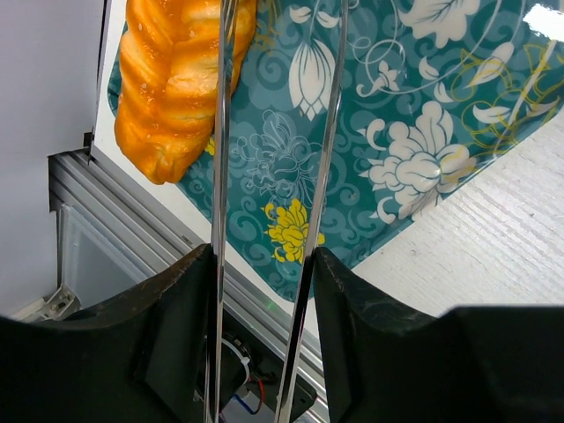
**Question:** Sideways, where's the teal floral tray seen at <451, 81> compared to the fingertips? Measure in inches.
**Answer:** That's 4.0 in to the right.

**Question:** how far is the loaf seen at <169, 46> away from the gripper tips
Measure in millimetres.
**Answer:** The fingertips are 180 mm from the loaf seen at <169, 46>.

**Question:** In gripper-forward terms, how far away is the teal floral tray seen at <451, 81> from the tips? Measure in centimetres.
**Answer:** I'd say 9.8 cm.

